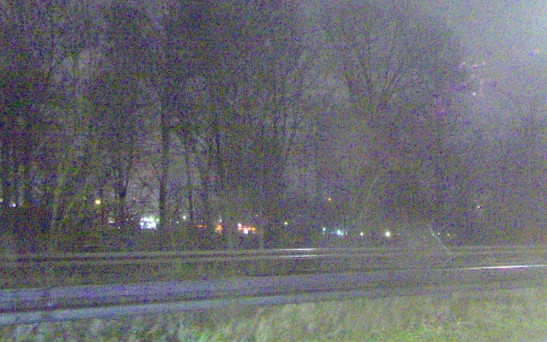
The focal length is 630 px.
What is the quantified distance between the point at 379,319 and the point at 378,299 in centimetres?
47

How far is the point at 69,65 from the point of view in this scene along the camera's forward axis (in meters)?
22.7

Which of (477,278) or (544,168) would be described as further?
(544,168)

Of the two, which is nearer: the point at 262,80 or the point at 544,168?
the point at 262,80

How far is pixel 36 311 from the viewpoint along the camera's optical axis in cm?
553

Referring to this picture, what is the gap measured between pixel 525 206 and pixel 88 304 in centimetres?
5751

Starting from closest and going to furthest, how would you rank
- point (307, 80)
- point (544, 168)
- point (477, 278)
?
1. point (477, 278)
2. point (307, 80)
3. point (544, 168)

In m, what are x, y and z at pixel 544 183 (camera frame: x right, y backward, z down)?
(26.96, -61.80, 1.19)

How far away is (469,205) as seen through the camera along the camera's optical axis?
64.3 metres

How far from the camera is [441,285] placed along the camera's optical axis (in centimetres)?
796

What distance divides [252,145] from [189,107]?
220 inches

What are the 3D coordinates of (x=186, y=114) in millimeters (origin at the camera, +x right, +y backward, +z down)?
(-3634, -26504, -2251)

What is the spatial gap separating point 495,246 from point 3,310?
20411mm

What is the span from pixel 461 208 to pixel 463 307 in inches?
1856

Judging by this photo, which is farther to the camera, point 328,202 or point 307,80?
point 328,202

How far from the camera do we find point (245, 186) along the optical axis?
2272 centimetres

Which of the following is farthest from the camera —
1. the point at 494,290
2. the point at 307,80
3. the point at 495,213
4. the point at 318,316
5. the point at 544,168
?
the point at 544,168

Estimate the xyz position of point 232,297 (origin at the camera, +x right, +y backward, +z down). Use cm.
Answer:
(-43, -651, 128)

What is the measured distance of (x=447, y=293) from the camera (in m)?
8.68

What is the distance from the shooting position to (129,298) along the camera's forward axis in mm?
6135

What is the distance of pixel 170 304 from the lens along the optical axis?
6.15 metres

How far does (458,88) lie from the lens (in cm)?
4066

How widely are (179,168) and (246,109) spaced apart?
10.7m
